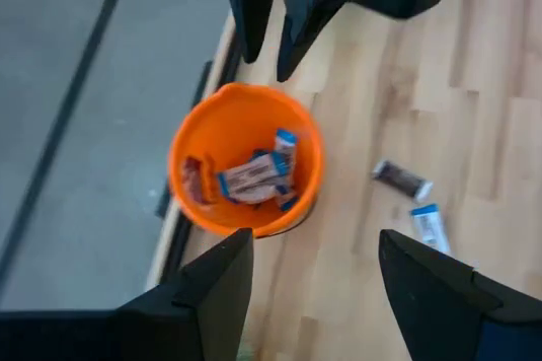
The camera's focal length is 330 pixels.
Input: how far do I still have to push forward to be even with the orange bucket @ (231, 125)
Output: Approximately 32.1 centimetres
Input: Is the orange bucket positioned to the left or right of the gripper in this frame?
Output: Left
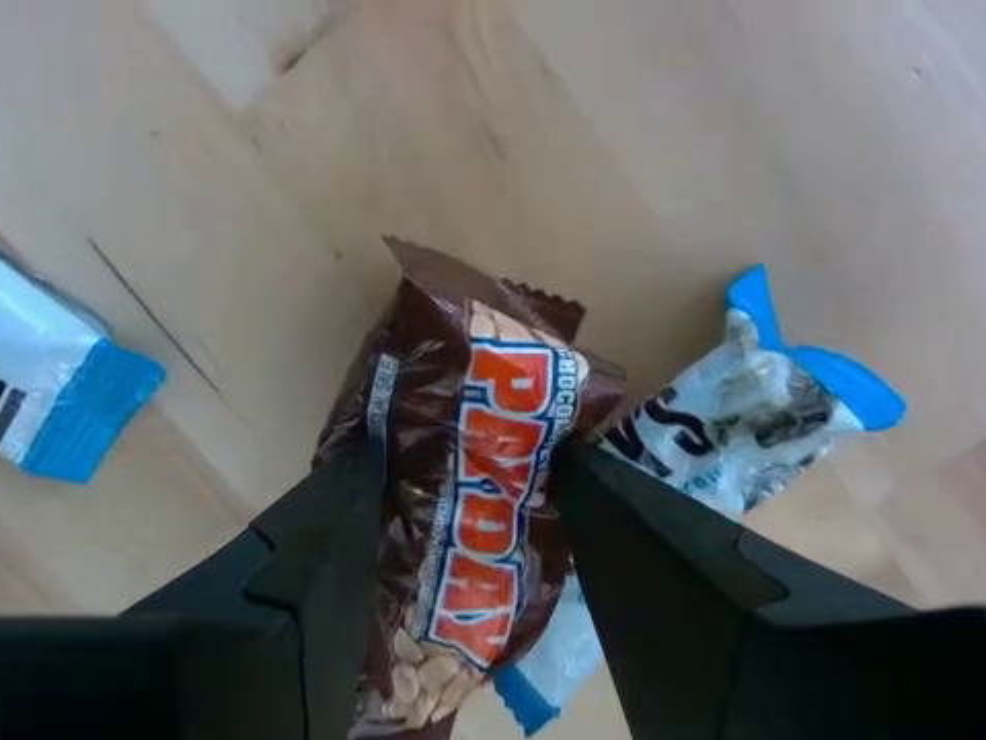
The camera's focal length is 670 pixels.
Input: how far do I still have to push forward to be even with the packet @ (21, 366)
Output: Approximately 0.9 centimetres
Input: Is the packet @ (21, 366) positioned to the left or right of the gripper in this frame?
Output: Left
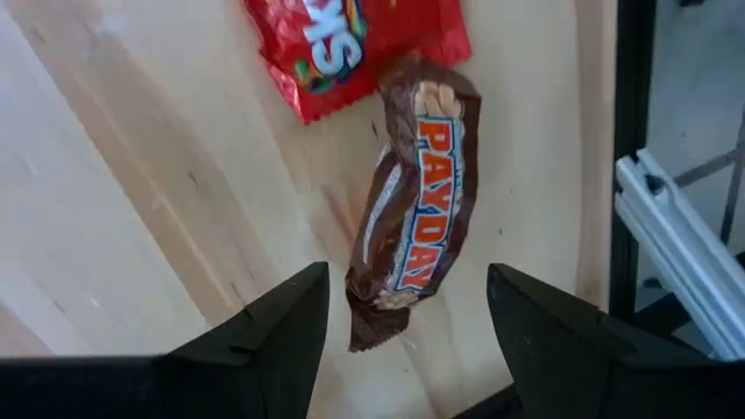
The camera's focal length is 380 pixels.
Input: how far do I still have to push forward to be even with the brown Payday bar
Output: Approximately 0.8 centimetres
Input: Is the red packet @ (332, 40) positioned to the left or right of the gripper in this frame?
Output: Left
